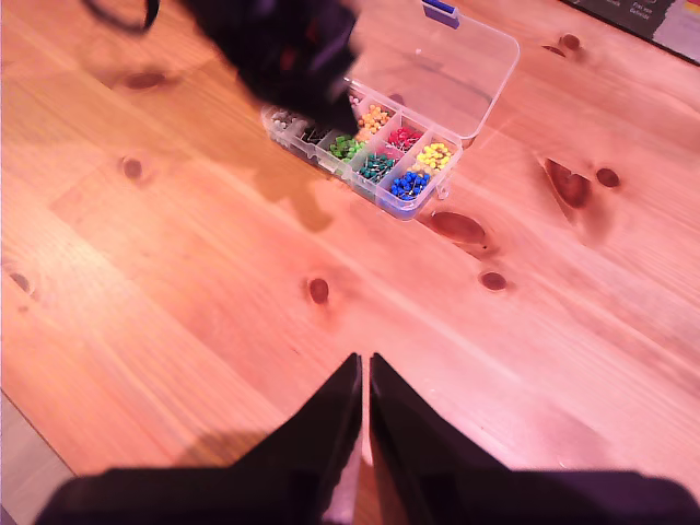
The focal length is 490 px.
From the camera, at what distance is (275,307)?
0.931 ft

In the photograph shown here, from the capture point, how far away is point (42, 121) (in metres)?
0.357

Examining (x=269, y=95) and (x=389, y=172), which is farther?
(x=389, y=172)

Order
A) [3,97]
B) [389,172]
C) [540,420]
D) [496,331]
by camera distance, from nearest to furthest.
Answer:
1. [540,420]
2. [496,331]
3. [389,172]
4. [3,97]

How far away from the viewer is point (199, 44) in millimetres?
390

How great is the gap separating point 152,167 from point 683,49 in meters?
0.389

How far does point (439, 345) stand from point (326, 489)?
0.199 meters

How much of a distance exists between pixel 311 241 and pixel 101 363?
0.134 meters

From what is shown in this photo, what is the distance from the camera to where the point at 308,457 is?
0.081 metres

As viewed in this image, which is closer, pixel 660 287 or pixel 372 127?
pixel 660 287

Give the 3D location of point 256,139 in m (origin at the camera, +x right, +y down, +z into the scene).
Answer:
(-0.070, -0.087, 0.344)

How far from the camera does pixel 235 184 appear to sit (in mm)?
326

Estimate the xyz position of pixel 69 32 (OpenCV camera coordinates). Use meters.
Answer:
(-0.233, -0.189, 0.402)

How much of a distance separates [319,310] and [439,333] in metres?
0.068

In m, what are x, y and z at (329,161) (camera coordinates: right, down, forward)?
(-0.018, -0.066, 0.316)

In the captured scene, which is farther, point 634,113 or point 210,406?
point 634,113

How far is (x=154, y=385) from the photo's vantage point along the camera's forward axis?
0.264 m

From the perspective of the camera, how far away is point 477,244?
0.983 ft

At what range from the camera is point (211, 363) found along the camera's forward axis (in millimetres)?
269

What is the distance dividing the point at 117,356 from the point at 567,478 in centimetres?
26.8

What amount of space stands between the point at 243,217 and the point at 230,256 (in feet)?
0.095

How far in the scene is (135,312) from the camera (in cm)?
28.5

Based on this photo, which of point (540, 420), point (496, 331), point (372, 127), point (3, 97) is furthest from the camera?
point (3, 97)
